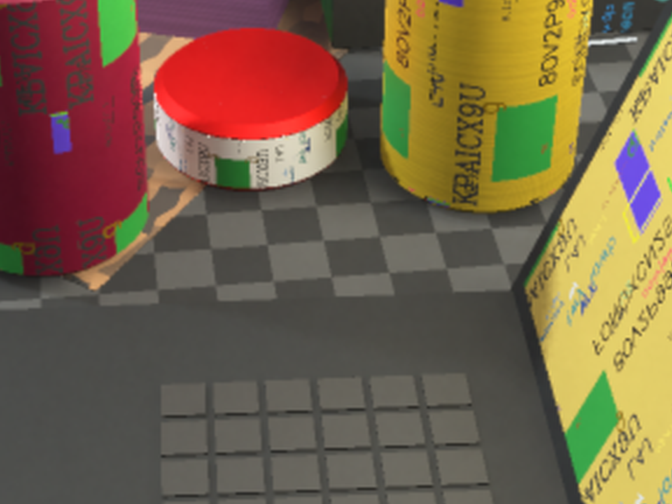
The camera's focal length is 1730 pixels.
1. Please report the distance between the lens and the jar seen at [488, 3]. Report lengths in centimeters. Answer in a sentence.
I'd estimate 66.3 centimeters.
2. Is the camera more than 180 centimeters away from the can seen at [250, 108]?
Nope
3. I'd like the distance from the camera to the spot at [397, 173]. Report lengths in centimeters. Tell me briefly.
73.8 centimeters or so.
